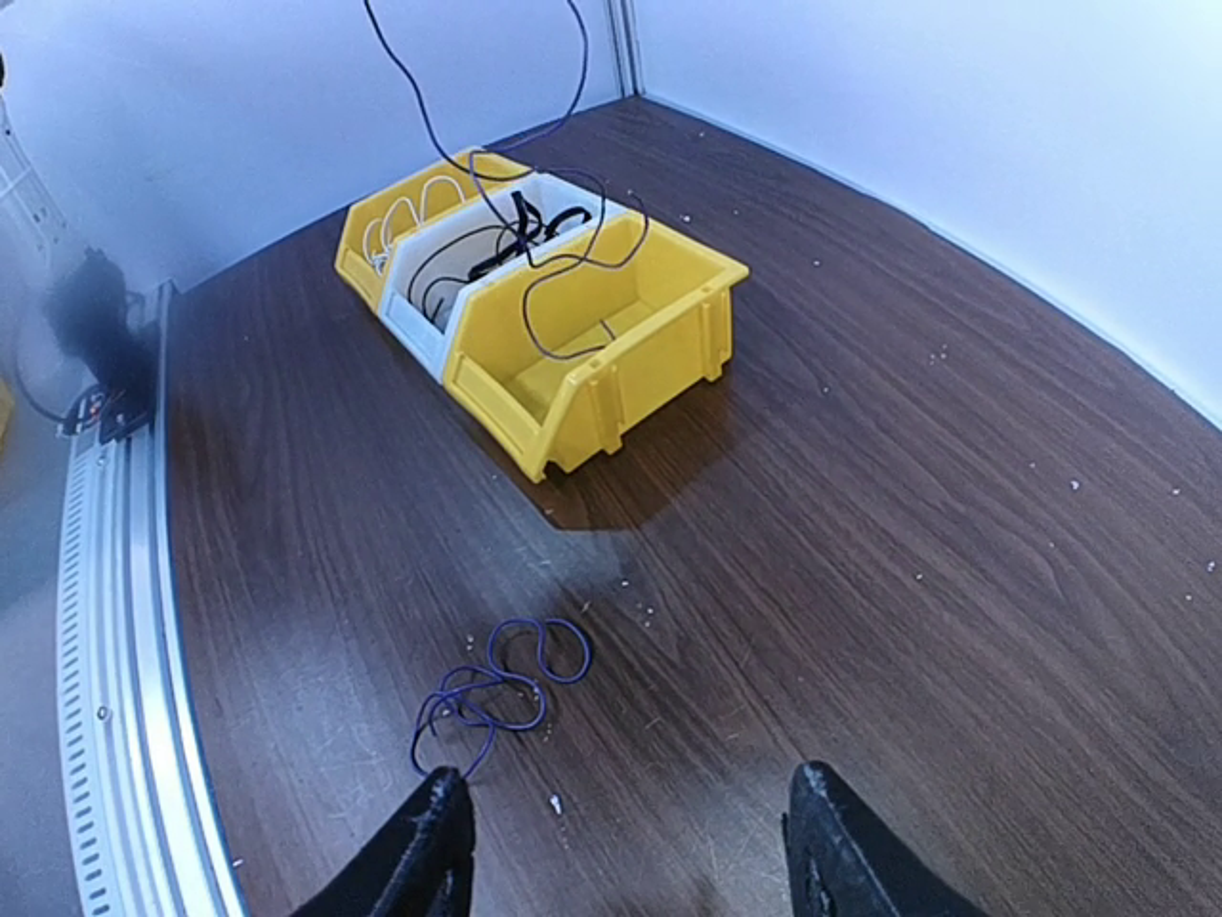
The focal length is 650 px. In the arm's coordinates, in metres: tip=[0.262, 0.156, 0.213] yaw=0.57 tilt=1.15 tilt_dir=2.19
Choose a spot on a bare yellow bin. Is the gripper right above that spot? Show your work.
Bare yellow bin: at (669, 325)
Spot straight below the gripper: (677, 884)
Error right in the image ≈ 0.013 m
Error up in the image ≈ 0.282 m
Image right, in the arm's axes = (cos(yaw), sin(yaw)) = (cos(0.57), sin(0.57)) = (0.842, 0.540)
Image up, in the arm's axes = (-sin(yaw), cos(yaw)) = (-0.540, 0.842)
Move = error right × image right + error up × image up = 0.013 × (0.842, 0.540) + 0.282 × (-0.540, 0.842) = (-0.141, 0.244) m
New position = tip + move = (0.262, 0.156) + (-0.141, 0.244) = (0.121, 0.400) m
Length of the move = √((-0.141)² + 0.244²) = 0.282 m
Lined up (within 0.02 m)? 0.282 ≥ 0.02, so no
